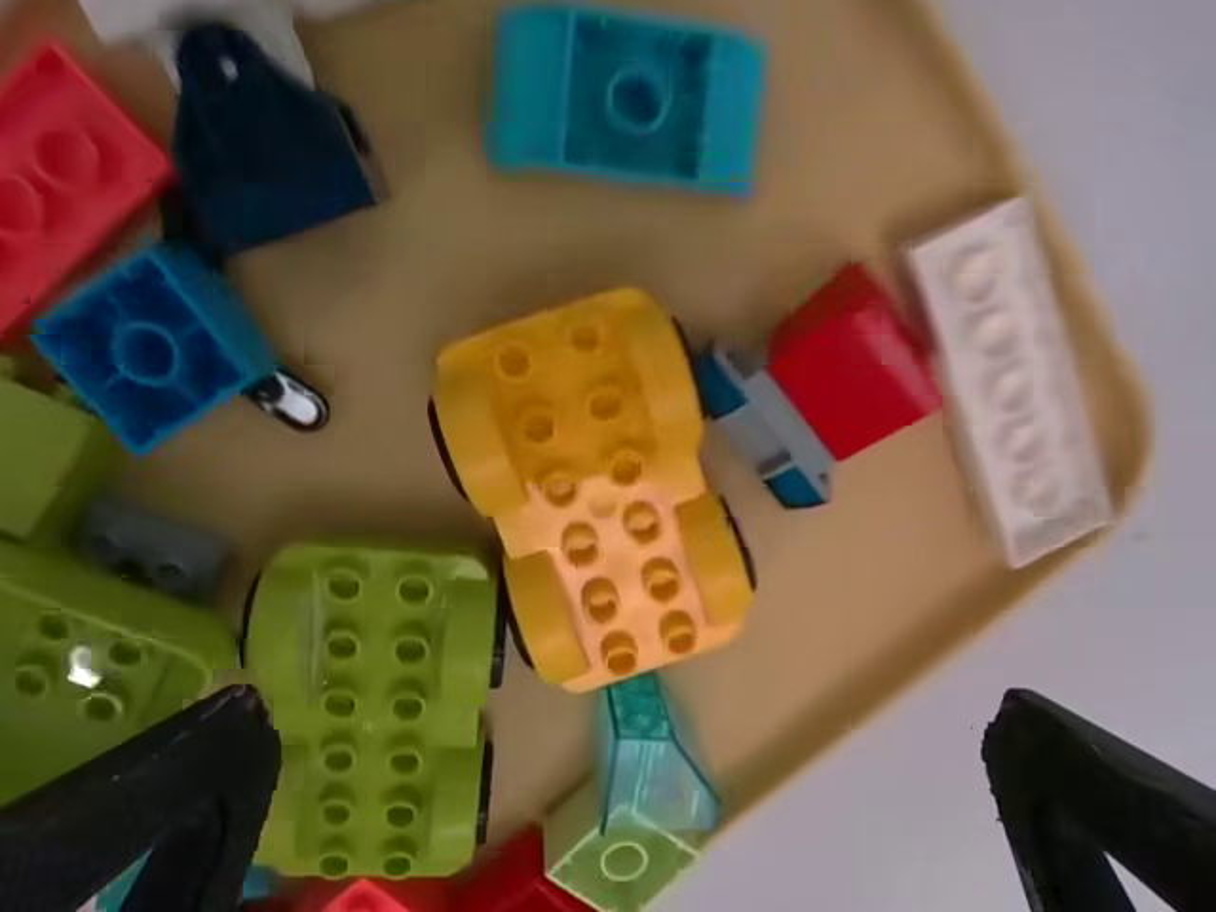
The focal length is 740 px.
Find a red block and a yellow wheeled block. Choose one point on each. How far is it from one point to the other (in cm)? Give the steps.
Red block: pixel (846, 360), depth ~ 17.4 cm
Yellow wheeled block: pixel (567, 409), depth ~ 17.0 cm
Offset in the image plane ~ 6.6 cm
Depth offset = 17.4 - 17.0 = 0.4 cm
Straight-line distance = sqrt(offset in the image plane**2 + depth offset**2) = sqrt(6.6**2 + 0.4**2) = 6.6 cm
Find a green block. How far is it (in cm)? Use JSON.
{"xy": [369, 646], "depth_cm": 18.1}
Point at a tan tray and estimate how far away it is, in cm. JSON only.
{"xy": [884, 143], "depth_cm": 18.5}
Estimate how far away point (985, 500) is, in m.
0.207
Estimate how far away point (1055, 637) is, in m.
0.234
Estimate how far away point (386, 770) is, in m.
0.186
